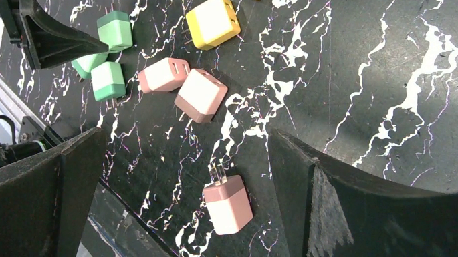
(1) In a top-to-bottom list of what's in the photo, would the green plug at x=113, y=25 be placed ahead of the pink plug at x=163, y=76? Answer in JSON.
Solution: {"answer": "yes"}
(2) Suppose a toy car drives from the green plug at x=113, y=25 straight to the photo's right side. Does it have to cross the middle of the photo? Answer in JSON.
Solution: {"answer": "yes"}
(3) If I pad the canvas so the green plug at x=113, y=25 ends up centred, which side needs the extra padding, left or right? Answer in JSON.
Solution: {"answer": "left"}
